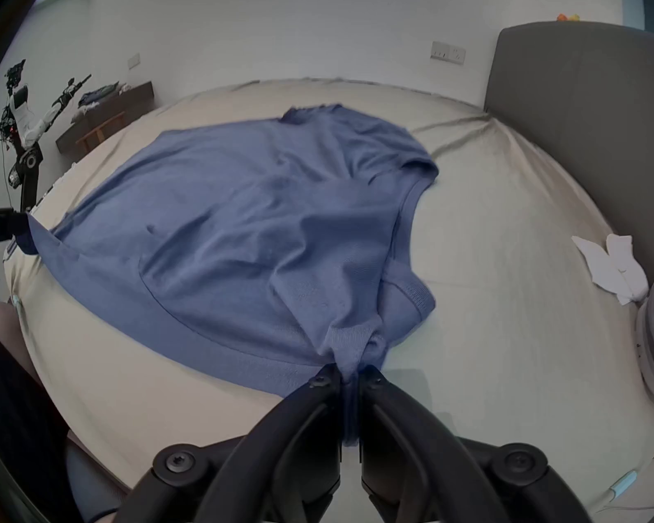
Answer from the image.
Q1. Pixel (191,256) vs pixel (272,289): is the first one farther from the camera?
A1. yep

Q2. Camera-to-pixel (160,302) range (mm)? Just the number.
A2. 162

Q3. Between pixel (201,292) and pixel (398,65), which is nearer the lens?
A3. pixel (201,292)

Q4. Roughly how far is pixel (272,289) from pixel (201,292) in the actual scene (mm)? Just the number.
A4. 58

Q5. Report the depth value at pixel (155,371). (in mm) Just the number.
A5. 136

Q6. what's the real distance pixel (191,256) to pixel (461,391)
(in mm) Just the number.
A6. 237

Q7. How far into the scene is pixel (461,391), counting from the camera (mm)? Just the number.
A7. 119

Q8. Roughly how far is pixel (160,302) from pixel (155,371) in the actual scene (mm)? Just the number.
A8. 56

